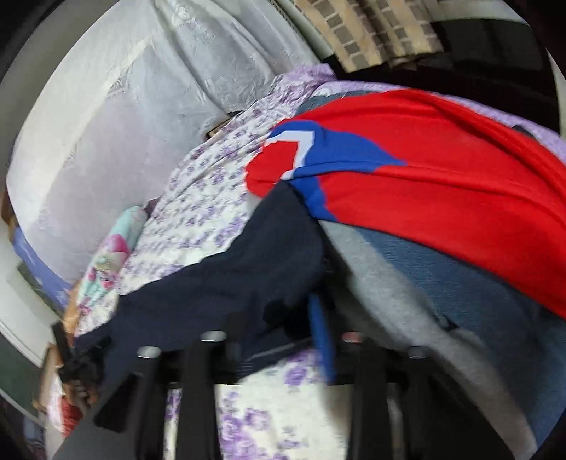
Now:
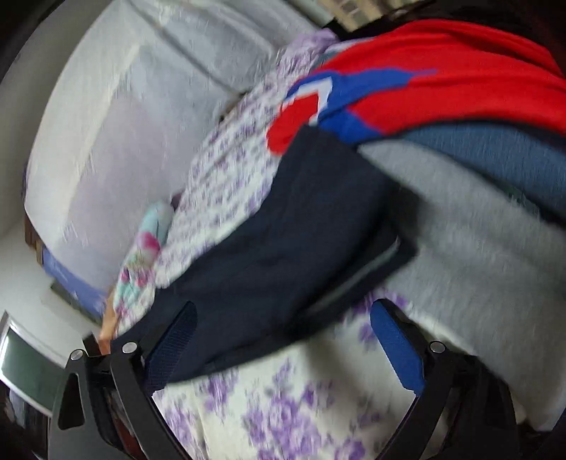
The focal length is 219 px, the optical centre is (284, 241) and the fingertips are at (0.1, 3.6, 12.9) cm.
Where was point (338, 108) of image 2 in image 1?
[311, 174]
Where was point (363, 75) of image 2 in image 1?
[344, 140]
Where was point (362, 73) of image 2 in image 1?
[344, 136]
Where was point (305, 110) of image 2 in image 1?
[283, 158]
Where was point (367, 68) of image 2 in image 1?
[349, 132]
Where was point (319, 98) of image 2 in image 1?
[298, 151]
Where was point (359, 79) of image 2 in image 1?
[339, 142]
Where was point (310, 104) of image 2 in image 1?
[288, 153]
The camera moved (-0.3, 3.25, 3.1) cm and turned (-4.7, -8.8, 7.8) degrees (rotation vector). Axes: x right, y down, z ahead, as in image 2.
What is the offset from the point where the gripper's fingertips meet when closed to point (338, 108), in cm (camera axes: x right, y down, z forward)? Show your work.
Same point in image 1: (311, 174)
Lens distortion: too large to triangulate
Depth by eye ≈ 16.2 cm
Right of the camera ≈ 4.7 cm
Down from the camera ≈ -11.7 cm
From the fingertips = (right, down, depth) − fingertips = (4.7, -11.7, 16.2) − (0.1, 3.6, 12.9) = (4.6, -15.3, 3.3) cm
Would the fingertips close on that exact spot? no
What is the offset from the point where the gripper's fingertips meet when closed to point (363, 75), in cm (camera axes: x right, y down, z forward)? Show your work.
Same point in image 1: (344, 140)
Lens distortion: too large to triangulate
Depth by eye ≈ 15.1 cm
Right of the camera ≈ 7.4 cm
Down from the camera ≈ -15.5 cm
From the fingertips = (right, down, depth) − fingertips = (7.4, -15.5, 15.1) − (0.1, 3.6, 12.9) = (7.3, -19.1, 2.2) cm
Would the fingertips close on that exact spot? no
